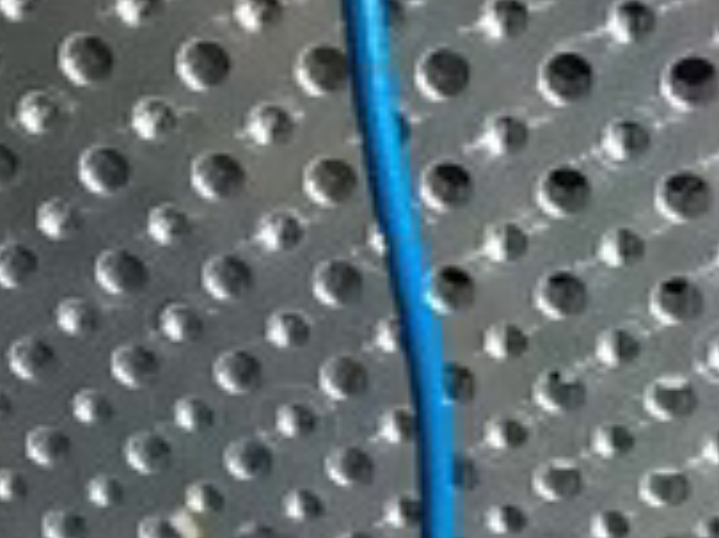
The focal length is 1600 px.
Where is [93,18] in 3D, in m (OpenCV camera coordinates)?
(-0.043, -0.041, 0.272)

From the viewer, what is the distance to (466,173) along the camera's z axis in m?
0.278

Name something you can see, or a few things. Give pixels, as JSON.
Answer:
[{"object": "thin blue cable", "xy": [391, 173]}]

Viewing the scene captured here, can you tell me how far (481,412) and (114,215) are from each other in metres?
0.075

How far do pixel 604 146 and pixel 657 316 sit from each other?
3.3 cm

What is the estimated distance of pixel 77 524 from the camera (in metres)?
0.331

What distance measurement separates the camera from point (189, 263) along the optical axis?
0.291m

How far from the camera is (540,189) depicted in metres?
0.272

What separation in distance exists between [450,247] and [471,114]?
0.083 ft

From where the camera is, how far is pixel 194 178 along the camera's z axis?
0.928 ft

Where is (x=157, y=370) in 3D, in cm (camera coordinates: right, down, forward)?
(-3.9, 1.9, 30.8)

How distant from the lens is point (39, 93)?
28.1 cm

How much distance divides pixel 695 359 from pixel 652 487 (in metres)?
0.031

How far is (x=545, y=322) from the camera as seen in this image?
0.283 meters

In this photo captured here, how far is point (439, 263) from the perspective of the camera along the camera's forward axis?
282mm
